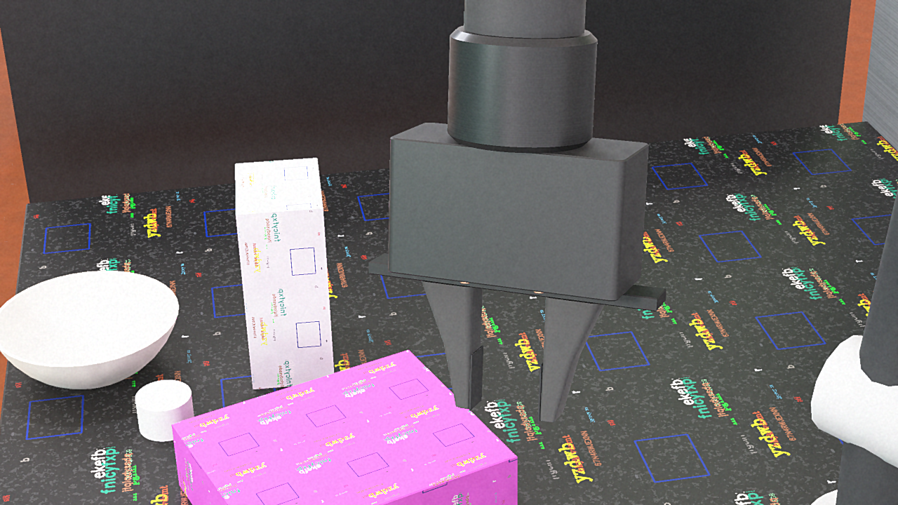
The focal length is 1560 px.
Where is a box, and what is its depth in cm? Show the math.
Pixel: (284, 271)
Opposite edges: (242, 276), (327, 270)
Size in the image = √((327 - 242)² + (276 - 270)²) = 85 px
Real size ≈ 6.5 cm
Distance from the camera = focal length · real size / size in the image = 1560 · 6.5 / 85 = 119.3 cm
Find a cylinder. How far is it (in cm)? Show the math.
Pixel: (163, 408)
Opposite edges: (161, 381), (168, 440)
Size in the image = √((168 - 161)² + (440 - 381)²) = 59 px
Real size ≈ 4.8 cm
Distance from the camera = focal length · real size / size in the image = 1560 · 4.8 / 59 = 126.9 cm
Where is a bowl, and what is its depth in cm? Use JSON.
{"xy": [87, 327], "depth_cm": 132.7}
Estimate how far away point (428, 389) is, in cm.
115.1
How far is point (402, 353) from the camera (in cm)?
119.6
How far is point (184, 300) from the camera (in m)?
1.383
